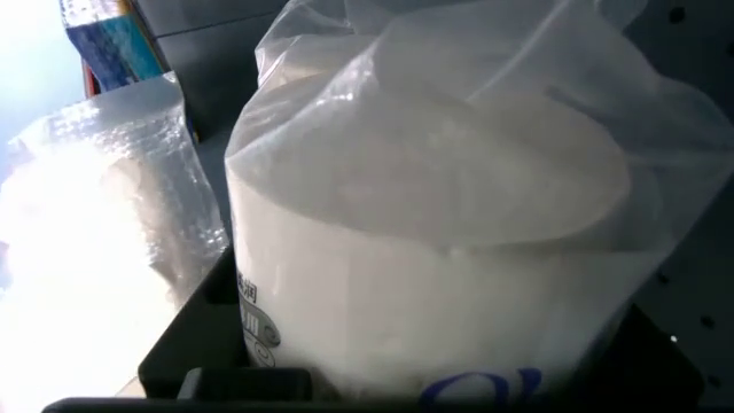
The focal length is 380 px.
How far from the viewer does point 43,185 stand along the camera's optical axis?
0.163 metres

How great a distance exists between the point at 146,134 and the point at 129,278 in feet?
0.234

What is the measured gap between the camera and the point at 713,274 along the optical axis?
17.7cm

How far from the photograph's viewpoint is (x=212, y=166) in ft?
1.353

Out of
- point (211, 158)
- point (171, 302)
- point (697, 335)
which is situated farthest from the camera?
point (211, 158)

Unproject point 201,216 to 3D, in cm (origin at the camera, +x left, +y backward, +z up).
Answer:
(7.1, -16.5, -0.4)

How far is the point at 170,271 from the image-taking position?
6.06 inches

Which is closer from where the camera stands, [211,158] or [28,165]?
[28,165]

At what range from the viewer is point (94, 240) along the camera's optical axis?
6.13 inches

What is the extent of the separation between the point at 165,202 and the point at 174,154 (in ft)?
0.082

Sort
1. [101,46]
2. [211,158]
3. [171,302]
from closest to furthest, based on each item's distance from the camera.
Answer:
[171,302] < [101,46] < [211,158]

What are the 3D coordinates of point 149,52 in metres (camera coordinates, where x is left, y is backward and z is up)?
(0.188, -0.330, 0.138)

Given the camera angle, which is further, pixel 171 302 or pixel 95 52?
pixel 95 52

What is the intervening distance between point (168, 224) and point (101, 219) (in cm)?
2.7

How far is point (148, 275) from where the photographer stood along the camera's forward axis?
15.2 cm

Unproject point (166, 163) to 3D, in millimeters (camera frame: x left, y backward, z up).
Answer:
(91, -174, 21)

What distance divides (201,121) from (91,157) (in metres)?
0.299

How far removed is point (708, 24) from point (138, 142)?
0.845 feet

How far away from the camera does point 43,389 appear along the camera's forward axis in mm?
180

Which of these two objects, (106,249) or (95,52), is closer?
(106,249)

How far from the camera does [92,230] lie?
157 millimetres

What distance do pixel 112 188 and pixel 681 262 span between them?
0.277 metres

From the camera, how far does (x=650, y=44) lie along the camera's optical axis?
0.175 meters
